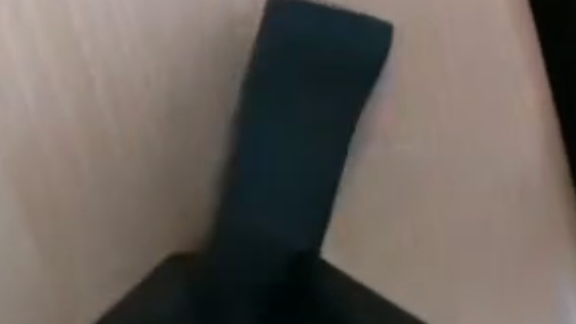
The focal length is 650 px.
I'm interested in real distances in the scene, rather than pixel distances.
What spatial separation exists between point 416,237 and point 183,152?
45 mm

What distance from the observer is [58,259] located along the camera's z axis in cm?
9.9

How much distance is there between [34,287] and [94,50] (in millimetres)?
39

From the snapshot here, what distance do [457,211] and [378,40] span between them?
0.136 feet

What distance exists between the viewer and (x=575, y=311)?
13.3cm

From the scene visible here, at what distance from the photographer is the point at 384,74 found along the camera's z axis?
4.46 inches

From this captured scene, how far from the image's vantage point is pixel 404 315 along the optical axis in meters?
0.084

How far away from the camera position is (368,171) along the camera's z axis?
0.114m

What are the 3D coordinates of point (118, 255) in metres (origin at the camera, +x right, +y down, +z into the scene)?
(-0.028, 0.015, 0.102)

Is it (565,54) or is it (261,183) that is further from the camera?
(565,54)

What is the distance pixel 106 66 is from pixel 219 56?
0.018 metres

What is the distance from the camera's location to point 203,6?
3.98 inches

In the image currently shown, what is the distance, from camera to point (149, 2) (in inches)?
3.87

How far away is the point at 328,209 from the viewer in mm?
97

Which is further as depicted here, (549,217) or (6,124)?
(549,217)

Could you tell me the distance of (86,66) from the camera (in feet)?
0.317

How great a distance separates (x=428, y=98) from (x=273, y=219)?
39 millimetres

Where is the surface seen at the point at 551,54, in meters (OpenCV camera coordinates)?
(0.045, -0.019, 0.122)

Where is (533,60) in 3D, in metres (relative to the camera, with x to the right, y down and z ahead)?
(0.042, -0.018, 0.121)

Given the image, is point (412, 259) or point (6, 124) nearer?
point (6, 124)

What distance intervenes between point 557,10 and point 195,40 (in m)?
0.063
